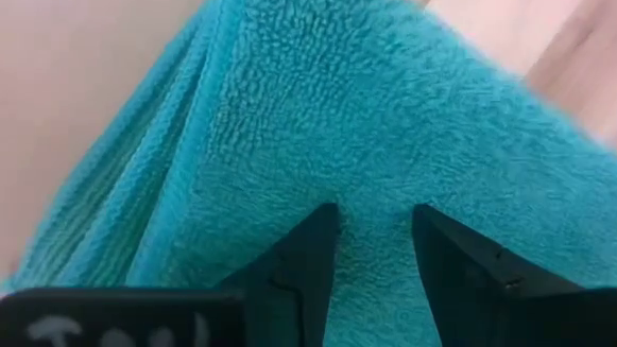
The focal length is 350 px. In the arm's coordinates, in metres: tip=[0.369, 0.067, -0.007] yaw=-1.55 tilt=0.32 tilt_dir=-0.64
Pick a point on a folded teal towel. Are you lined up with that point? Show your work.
Folded teal towel: at (373, 193)
Where the gripper would land: (371, 214)
Gap right in the picture ~ 0.000 m
Gap up in the picture ~ 0.007 m
Picture right, in the arm's axes = (cos(yaw), sin(yaw)) = (cos(-1.55), sin(-1.55)) = (0.021, -1.000)
Picture up, in the arm's axes = (-sin(yaw), cos(yaw)) = (1.000, 0.021)
Move = gap right * picture right + gap up * picture up = 0.000 * (0.021, -1.000) + 0.007 * (1.000, 0.021) = (0.007, 0.000) m
Goal = tip + move = (0.369, 0.067) + (0.007, 0.000) = (0.376, 0.067) m
Length of the move = sqrt(0.007**2 + 0.000**2) = 0.007 m
Lined up (within 0.02 m)? 0.007 < 0.02, so yes
